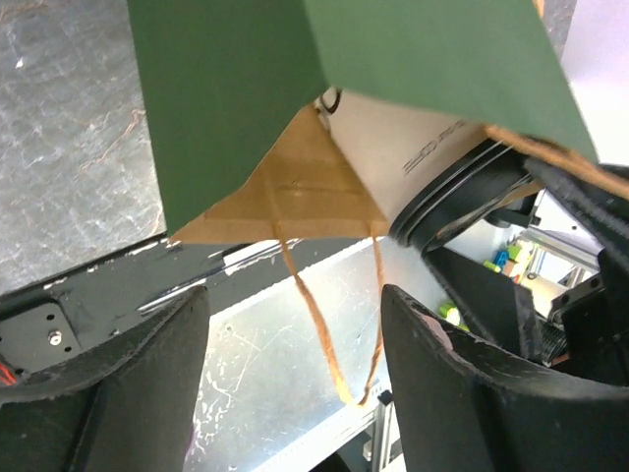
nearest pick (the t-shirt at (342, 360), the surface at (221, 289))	not in the image
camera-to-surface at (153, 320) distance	10.4cm
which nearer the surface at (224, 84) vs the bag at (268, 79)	the bag at (268, 79)
